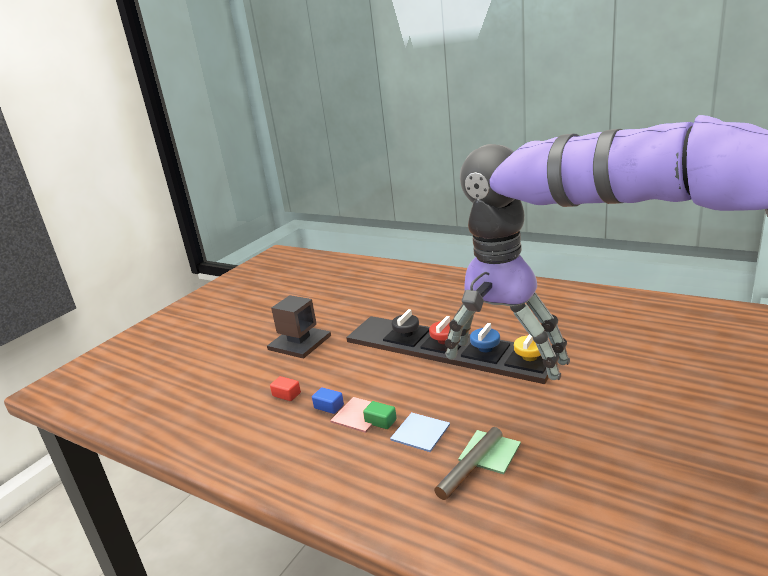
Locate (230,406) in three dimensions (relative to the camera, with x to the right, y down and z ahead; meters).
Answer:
(-0.260, 0.201, 1.020)

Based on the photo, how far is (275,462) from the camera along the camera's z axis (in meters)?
0.878

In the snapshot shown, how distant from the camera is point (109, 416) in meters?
1.036

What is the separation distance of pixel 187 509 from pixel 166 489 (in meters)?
0.148

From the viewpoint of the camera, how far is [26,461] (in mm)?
2162

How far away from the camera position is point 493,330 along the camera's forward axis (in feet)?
3.465

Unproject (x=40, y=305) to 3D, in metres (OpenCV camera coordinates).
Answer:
(-1.154, 0.059, 2.021)

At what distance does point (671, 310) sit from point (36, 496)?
84.50 inches

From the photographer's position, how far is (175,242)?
8.523 ft

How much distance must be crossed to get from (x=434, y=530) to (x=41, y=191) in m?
1.944

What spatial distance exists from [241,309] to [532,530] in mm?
849

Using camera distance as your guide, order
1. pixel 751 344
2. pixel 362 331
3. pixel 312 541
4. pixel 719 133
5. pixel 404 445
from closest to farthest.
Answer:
pixel 719 133 < pixel 312 541 < pixel 404 445 < pixel 751 344 < pixel 362 331

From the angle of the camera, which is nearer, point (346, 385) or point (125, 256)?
point (346, 385)

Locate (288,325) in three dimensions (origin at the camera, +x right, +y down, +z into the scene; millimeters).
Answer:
(-181, 71, 1141)

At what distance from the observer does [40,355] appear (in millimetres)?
2156

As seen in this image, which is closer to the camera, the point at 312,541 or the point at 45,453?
the point at 312,541

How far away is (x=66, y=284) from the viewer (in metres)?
2.089

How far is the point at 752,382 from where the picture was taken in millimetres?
915

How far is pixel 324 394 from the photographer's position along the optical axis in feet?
3.195

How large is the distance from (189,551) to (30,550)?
536mm

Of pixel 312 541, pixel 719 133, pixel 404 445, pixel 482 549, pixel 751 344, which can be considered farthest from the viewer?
pixel 751 344

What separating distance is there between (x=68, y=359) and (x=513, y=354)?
6.108 ft

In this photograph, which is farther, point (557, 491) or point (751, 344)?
point (751, 344)
